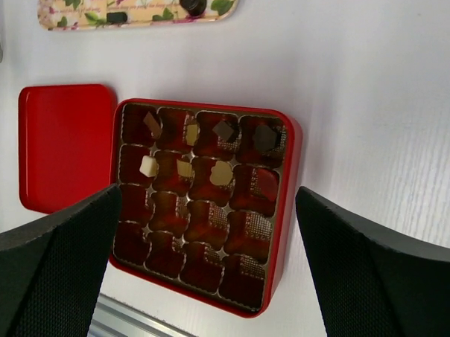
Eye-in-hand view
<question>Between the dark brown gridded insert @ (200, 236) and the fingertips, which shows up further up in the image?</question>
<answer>the fingertips</answer>
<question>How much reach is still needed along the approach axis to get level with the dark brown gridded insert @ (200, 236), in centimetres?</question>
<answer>4.7 cm</answer>
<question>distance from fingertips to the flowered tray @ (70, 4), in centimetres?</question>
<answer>38.0 cm</answer>
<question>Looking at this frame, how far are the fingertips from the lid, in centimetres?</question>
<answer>34.1 cm</answer>
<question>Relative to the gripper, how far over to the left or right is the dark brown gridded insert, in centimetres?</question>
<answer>left by 1.0 cm</answer>
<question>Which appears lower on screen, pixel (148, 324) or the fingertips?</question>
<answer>pixel (148, 324)</answer>
